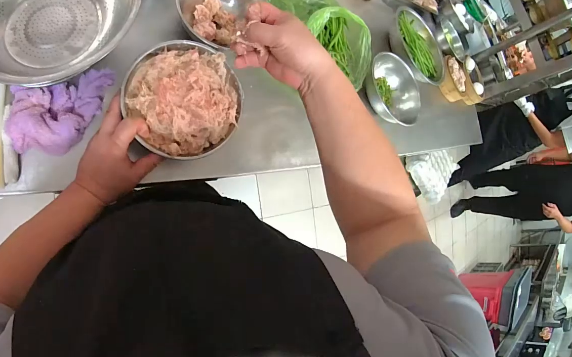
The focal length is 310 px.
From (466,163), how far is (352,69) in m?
1.45

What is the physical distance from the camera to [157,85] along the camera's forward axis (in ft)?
1.21

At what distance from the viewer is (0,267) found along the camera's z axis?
8.03 inches

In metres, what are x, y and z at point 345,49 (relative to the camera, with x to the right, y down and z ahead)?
(0.145, -0.279, 0.647)

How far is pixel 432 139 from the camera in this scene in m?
1.22

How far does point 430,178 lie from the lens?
1.45 metres

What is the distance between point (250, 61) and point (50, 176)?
13.11 inches

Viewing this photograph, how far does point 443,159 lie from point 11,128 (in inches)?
68.75

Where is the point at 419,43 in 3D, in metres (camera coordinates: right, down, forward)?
(0.402, -0.358, 0.769)

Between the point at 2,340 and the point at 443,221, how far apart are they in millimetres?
2540

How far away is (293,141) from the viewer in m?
0.57

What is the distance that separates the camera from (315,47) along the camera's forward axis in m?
0.35

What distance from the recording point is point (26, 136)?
12.37 inches

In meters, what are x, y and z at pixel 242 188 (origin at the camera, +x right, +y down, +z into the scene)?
(-0.194, 0.046, 1.390)

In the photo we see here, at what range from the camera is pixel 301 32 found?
0.34m

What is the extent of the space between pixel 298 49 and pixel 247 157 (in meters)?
0.23

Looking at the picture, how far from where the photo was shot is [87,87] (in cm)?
37.1
